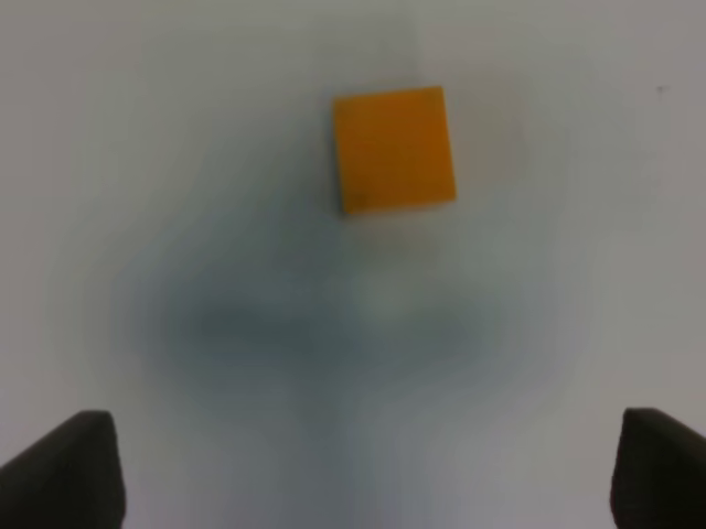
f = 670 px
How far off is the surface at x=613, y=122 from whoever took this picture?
Depth: 28.4 cm.

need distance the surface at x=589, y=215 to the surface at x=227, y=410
About 17.2 cm apart.

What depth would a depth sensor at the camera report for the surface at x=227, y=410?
It's 28.1 cm away.

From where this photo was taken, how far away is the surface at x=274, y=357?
Somewhere near 28.2 cm.

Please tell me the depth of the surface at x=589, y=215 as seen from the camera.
Looks like 28.3 cm.

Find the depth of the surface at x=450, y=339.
Close to 28.2 cm.

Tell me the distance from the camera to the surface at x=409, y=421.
Depth: 28.1 cm.

